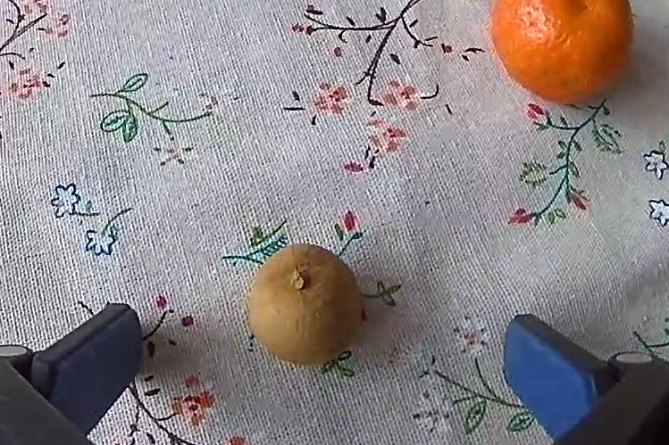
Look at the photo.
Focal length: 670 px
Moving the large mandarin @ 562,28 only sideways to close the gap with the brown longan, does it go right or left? left
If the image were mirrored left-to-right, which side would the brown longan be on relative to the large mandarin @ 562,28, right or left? right
